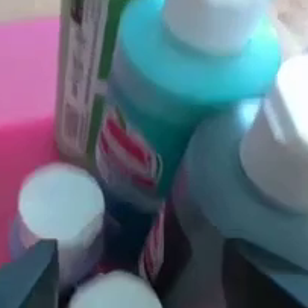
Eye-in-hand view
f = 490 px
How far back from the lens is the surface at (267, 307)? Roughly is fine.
Along the camera's viewing axis, the surface at (267, 307) is 85 mm out.
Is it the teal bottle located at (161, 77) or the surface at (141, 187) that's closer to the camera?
Of the teal bottle located at (161, 77) and the surface at (141, 187), the one in front from the camera's view is the teal bottle located at (161, 77).
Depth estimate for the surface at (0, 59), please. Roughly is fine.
The surface at (0, 59) appears at a camera distance of 249 mm.
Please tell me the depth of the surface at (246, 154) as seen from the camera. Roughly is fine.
The range from the camera to the surface at (246, 154) is 115 mm.
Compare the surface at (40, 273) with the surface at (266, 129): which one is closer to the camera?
Between the surface at (40, 273) and the surface at (266, 129), the one more in the foreground is the surface at (40, 273).
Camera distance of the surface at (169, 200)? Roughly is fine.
The camera sees the surface at (169, 200) at a depth of 138 mm.
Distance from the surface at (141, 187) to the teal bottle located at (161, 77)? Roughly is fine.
The actual distance between the teal bottle located at (161, 77) and the surface at (141, 187) is close to 48 mm.
